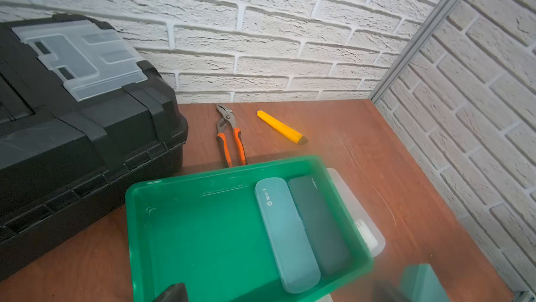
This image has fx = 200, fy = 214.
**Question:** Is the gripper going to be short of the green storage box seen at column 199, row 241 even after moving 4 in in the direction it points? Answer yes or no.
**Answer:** yes

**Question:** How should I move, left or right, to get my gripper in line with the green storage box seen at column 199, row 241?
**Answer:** left

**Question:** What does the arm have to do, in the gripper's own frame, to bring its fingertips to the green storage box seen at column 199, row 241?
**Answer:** left 5.6 in, down 6.5 in, forward 7.9 in

